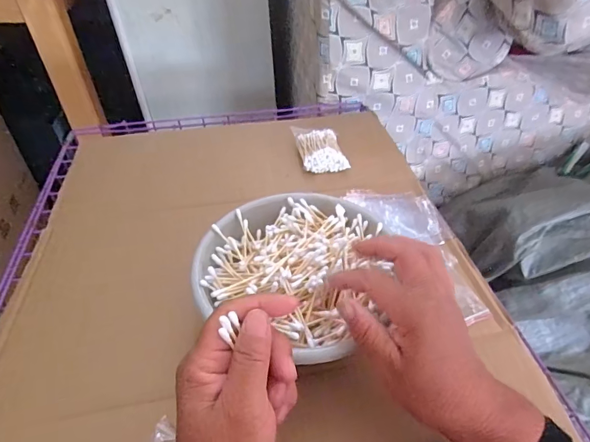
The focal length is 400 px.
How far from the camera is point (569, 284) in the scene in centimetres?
70.3

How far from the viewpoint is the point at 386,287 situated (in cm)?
28.0

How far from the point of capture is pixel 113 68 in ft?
3.854

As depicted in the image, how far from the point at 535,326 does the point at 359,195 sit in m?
0.549

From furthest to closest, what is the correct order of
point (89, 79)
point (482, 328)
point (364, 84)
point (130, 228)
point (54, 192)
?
point (89, 79)
point (364, 84)
point (54, 192)
point (130, 228)
point (482, 328)

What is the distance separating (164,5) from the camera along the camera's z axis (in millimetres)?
849

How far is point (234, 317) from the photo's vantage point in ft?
0.828

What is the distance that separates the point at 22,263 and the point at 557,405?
559 mm

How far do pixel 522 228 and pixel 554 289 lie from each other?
0.134 meters

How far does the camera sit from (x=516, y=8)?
0.567 metres

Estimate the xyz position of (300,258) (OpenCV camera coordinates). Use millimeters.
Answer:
(6, 34, 370)

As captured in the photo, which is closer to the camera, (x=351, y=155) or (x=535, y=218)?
(x=351, y=155)

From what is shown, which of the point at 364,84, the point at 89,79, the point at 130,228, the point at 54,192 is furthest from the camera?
the point at 89,79

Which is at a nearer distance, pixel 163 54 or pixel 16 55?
pixel 163 54

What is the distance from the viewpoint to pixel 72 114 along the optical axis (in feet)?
3.453

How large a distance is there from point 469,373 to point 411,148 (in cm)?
62.6

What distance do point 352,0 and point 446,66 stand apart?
0.728 feet

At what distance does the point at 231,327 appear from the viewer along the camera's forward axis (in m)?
0.249

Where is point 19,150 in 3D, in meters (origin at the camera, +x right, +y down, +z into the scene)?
(-0.716, -0.184, 1.113)

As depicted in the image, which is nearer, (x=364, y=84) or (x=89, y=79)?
(x=364, y=84)

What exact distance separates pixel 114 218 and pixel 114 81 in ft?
2.732

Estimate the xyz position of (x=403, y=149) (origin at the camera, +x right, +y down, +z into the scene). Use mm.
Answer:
(225, -149, 812)

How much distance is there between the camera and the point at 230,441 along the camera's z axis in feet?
0.699
